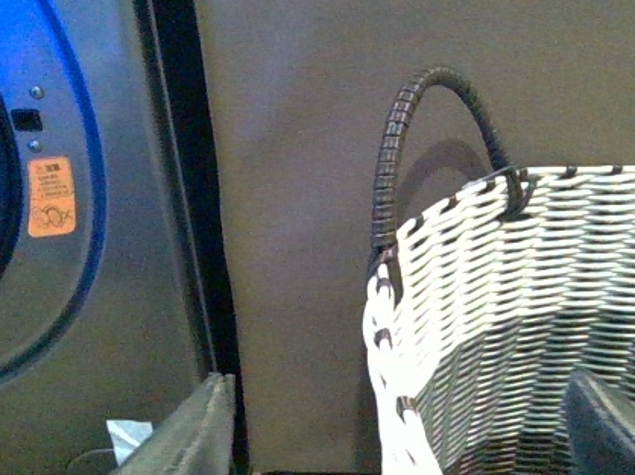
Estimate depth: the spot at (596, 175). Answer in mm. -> 409 mm
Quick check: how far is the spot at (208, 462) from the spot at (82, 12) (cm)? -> 34.8 cm
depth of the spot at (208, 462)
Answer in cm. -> 8.9 cm
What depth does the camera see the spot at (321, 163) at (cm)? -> 43.2 cm
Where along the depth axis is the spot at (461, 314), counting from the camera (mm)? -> 413 mm
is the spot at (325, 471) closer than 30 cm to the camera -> no
